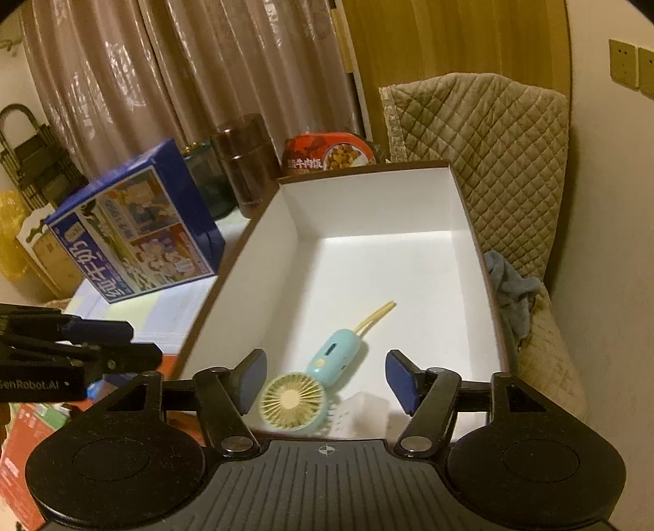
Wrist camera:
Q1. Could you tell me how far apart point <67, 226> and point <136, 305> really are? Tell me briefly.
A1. Around 20.2 centimetres.

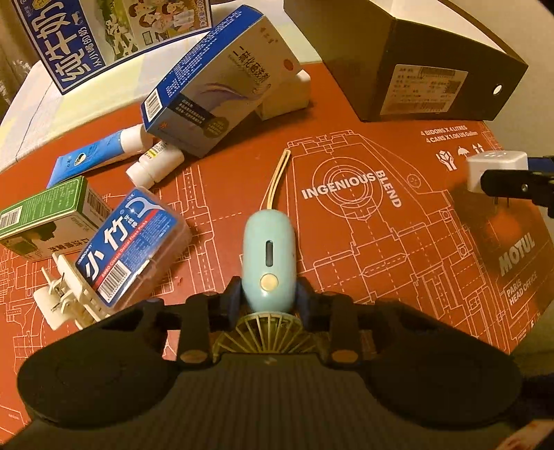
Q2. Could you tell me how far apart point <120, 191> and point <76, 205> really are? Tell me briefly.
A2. Around 7.1 centimetres.

